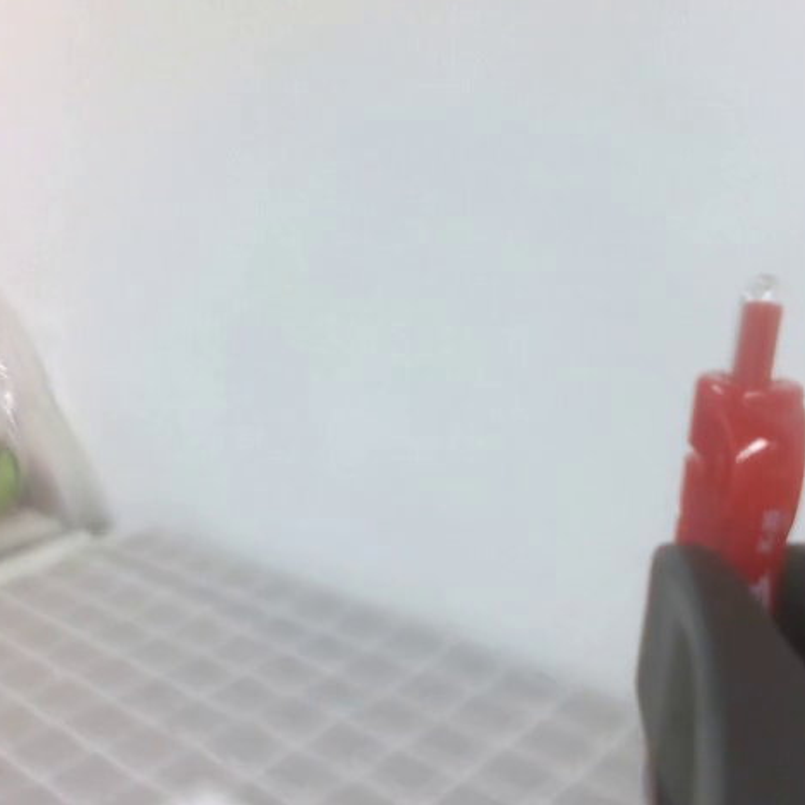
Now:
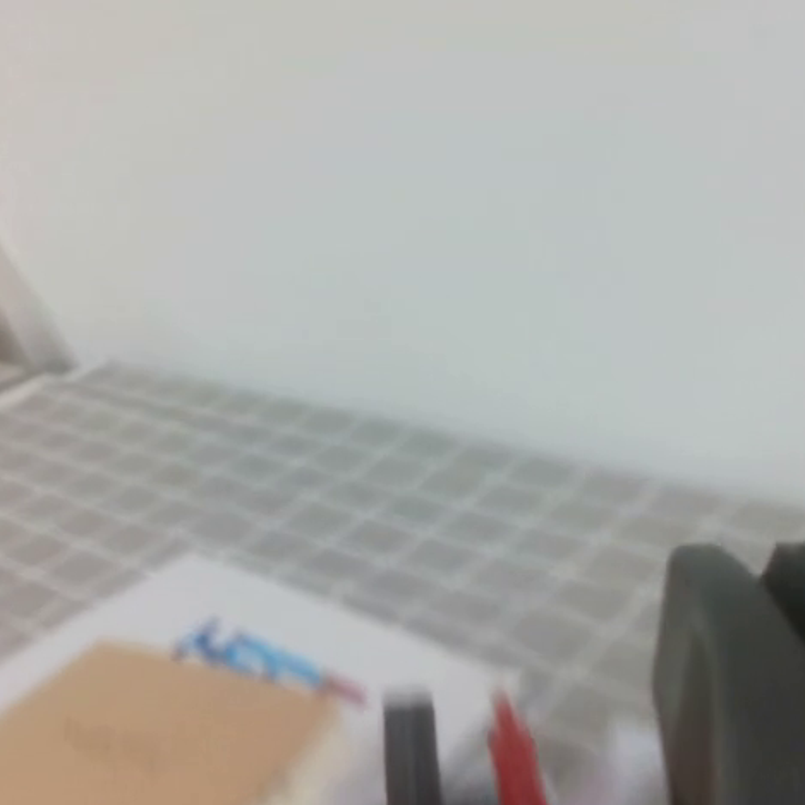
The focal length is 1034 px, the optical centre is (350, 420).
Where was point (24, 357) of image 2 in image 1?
[65, 511]
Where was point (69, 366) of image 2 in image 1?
[108, 525]
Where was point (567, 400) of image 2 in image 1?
[621, 639]
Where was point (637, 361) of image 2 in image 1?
hidden
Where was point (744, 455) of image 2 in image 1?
out of view
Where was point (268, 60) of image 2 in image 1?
[336, 265]
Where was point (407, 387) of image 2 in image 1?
[451, 598]
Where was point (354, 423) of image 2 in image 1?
[392, 627]
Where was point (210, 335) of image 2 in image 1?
[252, 516]
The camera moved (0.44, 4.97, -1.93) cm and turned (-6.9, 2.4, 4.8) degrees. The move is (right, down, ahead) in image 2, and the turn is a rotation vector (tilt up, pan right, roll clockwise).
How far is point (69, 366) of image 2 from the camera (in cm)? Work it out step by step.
Same point in image 1: (108, 525)
Lens distortion: small
Without the rotation = (108, 525) rotated by (6.9, -2.4, -4.8) degrees = (68, 422)
Parallax in y = 422 - 366 = 56 px
Pixels from centre = 422 - 420 = 2 px
Depth = (focal length * move down - pixels from centre * move ahead) / parallax = (1034 * 4.97 - 2 * (-1.93)) / 56 = (5138.98 - (-3.86)) / 56 = 5142.84 / 56 = 91.8 cm
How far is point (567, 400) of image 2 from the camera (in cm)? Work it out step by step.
Same point in image 1: (621, 639)
Lens distortion: small
Without the rotation = (621, 639) rotated by (6.9, -2.4, -4.8) degrees = (583, 489)
Parallax in y = 489 - 400 = 89 px
Pixels from centre = 489 - 420 = 69 px
Depth = (focal length * move down - pixels from centre * move ahead) / parallax = (1034 * 4.97 - 69 * (-1.93)) / 89 = (5138.98 - (-133.17)) / 89 = 5272.15 / 89 = 59.2 cm
